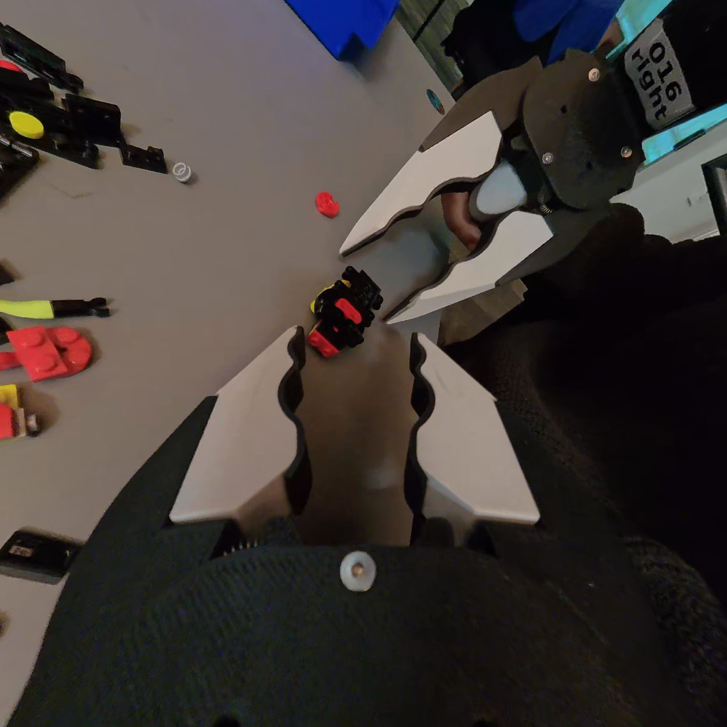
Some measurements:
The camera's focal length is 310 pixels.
Tell me whether the surface at (77, 298) is closer to the camera than the surface at (686, 481).
A: Yes
B: No
A
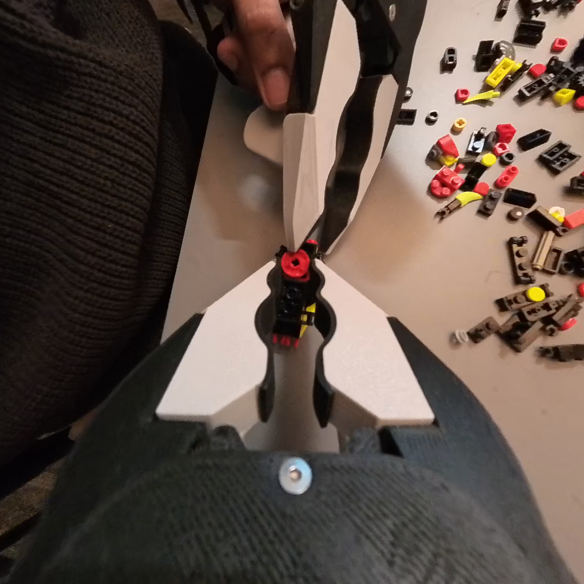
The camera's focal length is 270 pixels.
Tell me whether the surface at (151, 389) is closer to the camera than the surface at (298, 404).
A: No
B: Yes
B
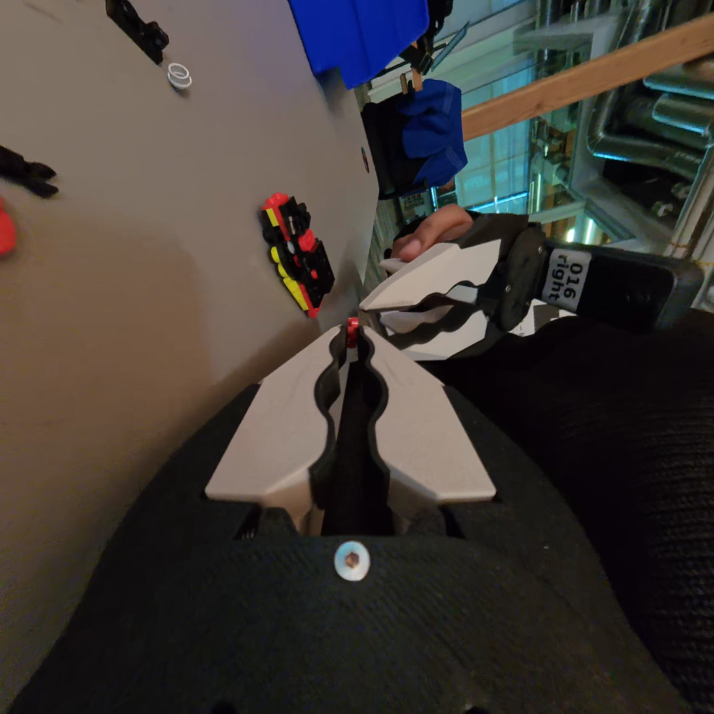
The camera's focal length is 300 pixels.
Tell me whether the surface at (318, 156) is closer to the camera than the surface at (587, 92).
A: Yes
B: No
A
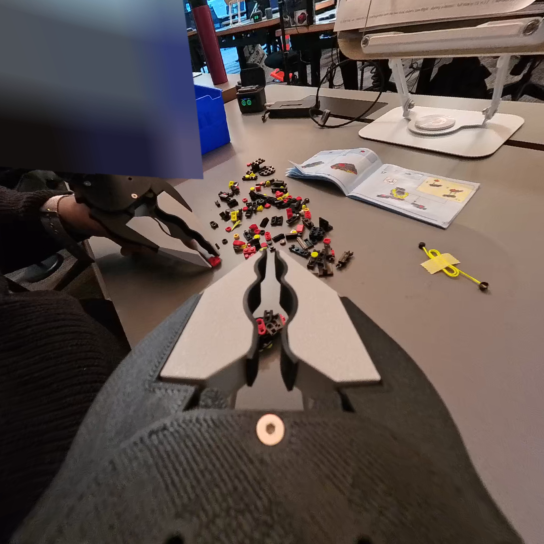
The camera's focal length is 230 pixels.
Tell me whether the surface at (177, 391) is closer to the camera than the surface at (275, 72).
A: Yes
B: No
A
